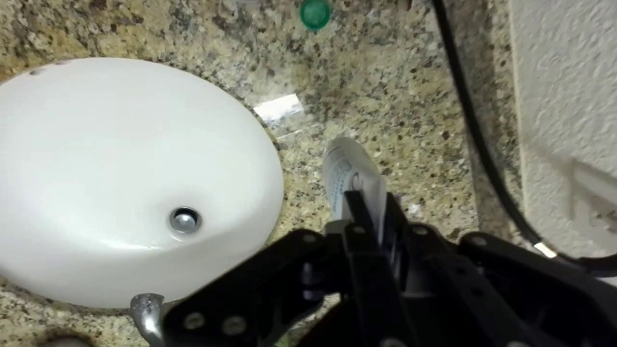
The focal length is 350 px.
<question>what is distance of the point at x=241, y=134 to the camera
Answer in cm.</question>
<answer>41.3 centimeters</answer>
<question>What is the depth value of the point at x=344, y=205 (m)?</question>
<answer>0.160 meters</answer>
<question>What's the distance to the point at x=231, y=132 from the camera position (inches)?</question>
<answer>16.2 inches</answer>
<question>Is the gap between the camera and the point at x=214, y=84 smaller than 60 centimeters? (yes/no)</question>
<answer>yes</answer>
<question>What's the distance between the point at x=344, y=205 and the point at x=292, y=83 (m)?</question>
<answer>0.262 meters</answer>
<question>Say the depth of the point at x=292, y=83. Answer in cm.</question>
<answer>39.2 centimeters</answer>
